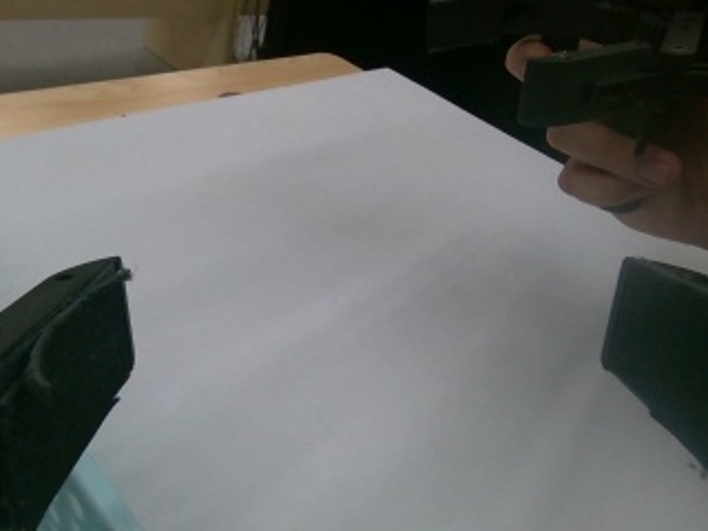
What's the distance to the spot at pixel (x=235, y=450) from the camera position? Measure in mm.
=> 215 millimeters
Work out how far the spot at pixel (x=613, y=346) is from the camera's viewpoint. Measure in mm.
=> 93 millimeters
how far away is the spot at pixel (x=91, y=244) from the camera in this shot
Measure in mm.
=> 279 millimeters
